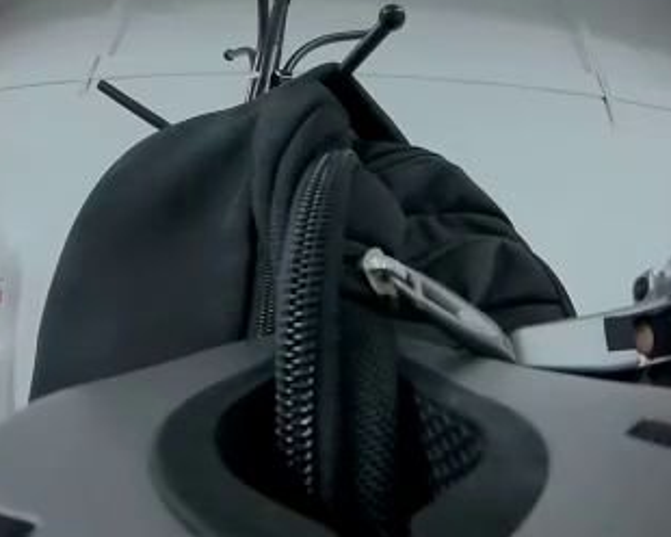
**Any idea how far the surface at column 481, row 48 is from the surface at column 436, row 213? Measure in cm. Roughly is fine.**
144 cm

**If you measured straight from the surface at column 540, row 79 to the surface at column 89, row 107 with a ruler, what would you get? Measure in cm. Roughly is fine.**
203 cm

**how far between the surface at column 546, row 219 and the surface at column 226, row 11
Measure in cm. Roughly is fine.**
166 cm

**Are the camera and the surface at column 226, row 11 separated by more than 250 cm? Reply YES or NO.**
NO

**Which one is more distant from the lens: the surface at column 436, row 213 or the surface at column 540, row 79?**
the surface at column 540, row 79

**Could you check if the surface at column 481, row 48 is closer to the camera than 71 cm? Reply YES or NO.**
NO

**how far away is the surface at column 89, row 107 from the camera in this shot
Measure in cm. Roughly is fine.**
112 cm

